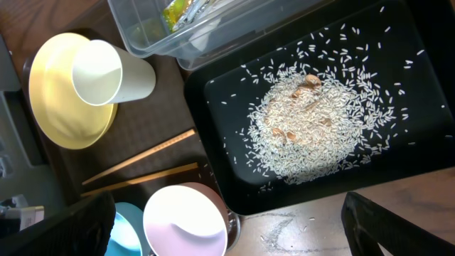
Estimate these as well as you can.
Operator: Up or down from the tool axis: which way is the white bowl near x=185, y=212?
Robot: Down
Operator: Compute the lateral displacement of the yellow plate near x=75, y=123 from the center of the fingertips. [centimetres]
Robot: 25.9 centimetres left
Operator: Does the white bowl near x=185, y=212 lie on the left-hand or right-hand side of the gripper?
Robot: Left
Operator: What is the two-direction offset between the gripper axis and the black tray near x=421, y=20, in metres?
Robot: 0.198 metres right and 0.073 metres up
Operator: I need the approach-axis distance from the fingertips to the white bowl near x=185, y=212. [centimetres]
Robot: 18.4 centimetres
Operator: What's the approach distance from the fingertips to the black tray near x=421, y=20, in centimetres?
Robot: 18.6 centimetres
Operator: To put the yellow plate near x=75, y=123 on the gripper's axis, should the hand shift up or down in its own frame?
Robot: Down
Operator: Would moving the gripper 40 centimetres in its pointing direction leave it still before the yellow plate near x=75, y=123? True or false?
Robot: False
